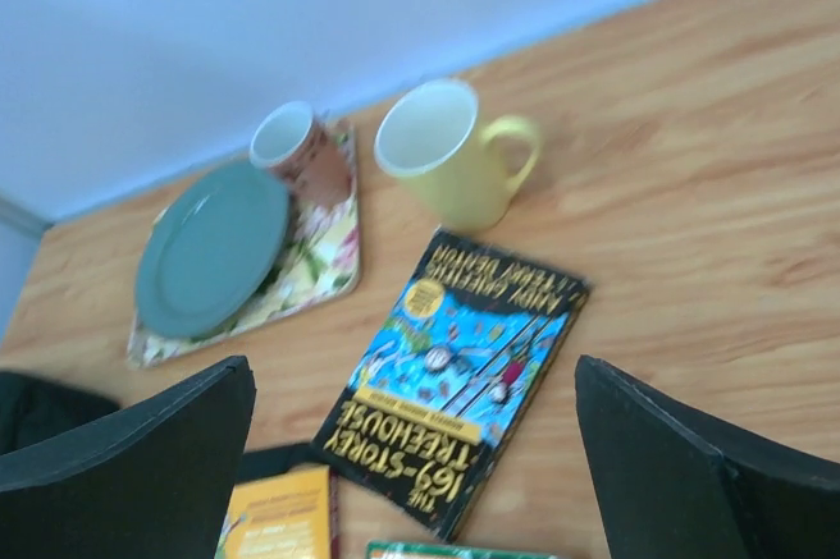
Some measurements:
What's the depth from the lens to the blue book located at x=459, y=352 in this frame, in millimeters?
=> 393
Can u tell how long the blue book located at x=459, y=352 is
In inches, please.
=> 8
